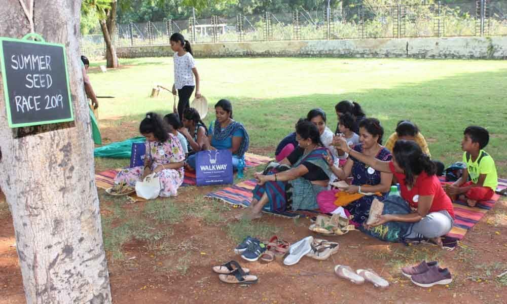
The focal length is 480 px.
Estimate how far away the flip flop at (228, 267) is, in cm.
343.4
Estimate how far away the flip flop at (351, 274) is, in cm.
332.8
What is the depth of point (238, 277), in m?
3.312
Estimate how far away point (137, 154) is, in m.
5.637
